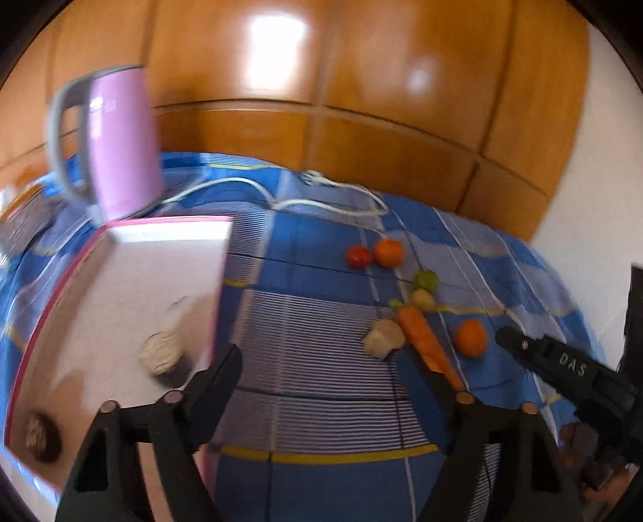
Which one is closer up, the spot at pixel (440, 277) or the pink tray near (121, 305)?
pink tray near (121, 305)
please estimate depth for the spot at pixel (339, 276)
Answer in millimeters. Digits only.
281
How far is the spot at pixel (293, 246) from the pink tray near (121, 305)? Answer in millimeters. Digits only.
211
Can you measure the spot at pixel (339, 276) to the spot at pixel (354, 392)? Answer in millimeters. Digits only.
139
